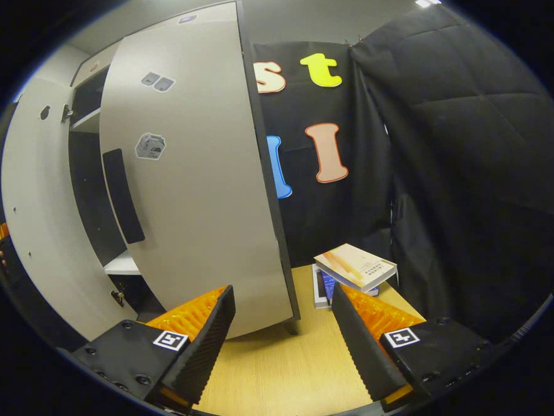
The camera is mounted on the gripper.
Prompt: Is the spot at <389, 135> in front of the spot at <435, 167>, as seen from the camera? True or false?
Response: False

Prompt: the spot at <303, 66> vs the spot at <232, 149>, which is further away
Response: The spot at <303, 66>

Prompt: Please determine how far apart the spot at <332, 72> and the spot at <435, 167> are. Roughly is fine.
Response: 0.72 metres

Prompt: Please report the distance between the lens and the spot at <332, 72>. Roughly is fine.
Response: 0.77 metres

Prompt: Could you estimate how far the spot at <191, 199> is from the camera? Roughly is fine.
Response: 0.28 metres

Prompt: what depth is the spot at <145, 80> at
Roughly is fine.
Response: 0.20 metres

